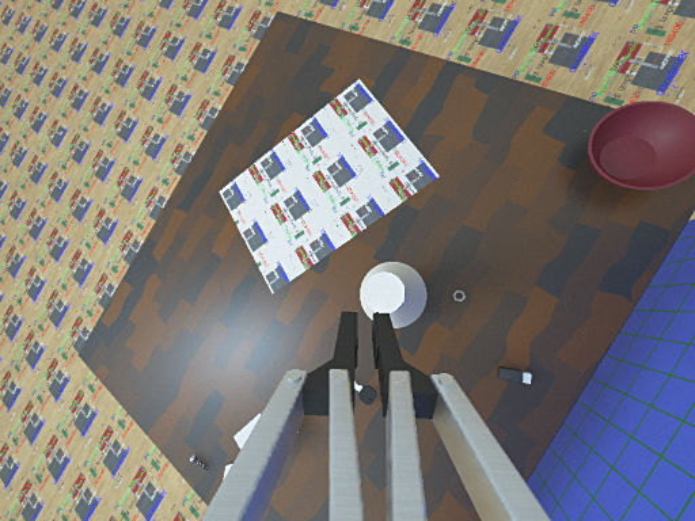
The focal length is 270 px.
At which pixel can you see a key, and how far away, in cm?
[365,394], 35.9 cm

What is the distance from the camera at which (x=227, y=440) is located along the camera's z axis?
0.41 m

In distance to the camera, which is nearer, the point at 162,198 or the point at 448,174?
the point at 448,174

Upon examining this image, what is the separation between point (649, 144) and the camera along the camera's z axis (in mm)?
313

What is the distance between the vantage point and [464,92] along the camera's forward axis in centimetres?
38.4

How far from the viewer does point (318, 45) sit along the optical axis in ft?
1.52

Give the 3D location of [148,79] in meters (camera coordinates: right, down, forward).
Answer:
(-1.210, -1.103, 1.669)

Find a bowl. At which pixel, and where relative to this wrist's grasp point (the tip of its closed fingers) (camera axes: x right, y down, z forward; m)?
(644, 145), offset (0.332, -0.161, 0.184)

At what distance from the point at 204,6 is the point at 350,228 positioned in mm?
2091

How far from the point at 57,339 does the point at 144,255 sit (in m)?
1.72

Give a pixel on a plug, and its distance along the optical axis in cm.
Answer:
(513,375), 30.9 cm

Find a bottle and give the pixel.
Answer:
(392, 293)

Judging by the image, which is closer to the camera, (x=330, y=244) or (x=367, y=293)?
(x=367, y=293)

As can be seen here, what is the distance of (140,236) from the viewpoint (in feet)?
4.92

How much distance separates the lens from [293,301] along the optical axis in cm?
40.9

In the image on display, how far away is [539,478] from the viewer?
16.93 inches

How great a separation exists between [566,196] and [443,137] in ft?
0.56

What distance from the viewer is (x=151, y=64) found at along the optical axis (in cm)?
168.2

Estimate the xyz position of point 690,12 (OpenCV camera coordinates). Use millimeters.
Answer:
(1185, -856, 948)

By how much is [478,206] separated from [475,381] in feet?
0.72

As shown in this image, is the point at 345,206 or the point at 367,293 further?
the point at 345,206
